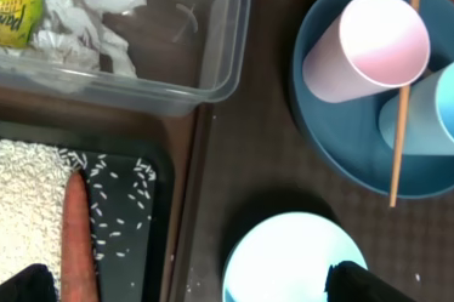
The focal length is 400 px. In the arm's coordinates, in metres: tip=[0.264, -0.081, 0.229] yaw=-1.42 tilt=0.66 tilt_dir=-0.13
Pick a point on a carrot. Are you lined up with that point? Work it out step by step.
Carrot: pixel (79, 295)
Going straight down, the gripper lands at: (126, 235)
Gap right in the image ≈ -0.034 m
Gap up in the image ≈ -0.041 m
Image right, in the arm's axes = (cos(yaw), sin(yaw)) = (cos(-1.42), sin(-1.42)) = (0.150, -0.989)
Image up, in the arm's axes = (-sin(yaw), cos(yaw)) = (0.989, 0.150)
Move = gap right × image right + gap up × image up = -0.034 × (0.150, -0.989) + (-0.041) × (0.989, 0.150) = (-0.046, 0.027) m
New position = tip + move = (0.264, -0.081) + (-0.046, 0.027) = (0.218, -0.054) m
Length of the move = √((-0.046)² + 0.027²) = 0.053 m
Lined up (within 0.02 m)? 0.053 ≥ 0.02, so no
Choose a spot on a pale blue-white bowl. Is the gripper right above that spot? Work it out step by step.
Pale blue-white bowl: pixel (295, 245)
Going straight down, the gripper lands at: (126, 235)
Gap right in the image ≈ 0.143 m
Gap up in the image ≈ -0.009 m
Image right, in the arm's axes = (cos(yaw), sin(yaw)) = (cos(-1.42), sin(-1.42)) = (0.150, -0.989)
Image up, in the arm's axes = (-sin(yaw), cos(yaw)) = (0.989, 0.150)
Move = gap right × image right + gap up × image up = 0.143 × (0.150, -0.989) + (-0.009) × (0.989, 0.150) = (0.013, -0.143) m
New position = tip + move = (0.264, -0.081) + (0.013, -0.143) = (0.277, -0.224) m
Length of the move = √(0.013² + (-0.143)²) = 0.144 m
Lined up (within 0.02 m)? 0.144 ≥ 0.02, so no
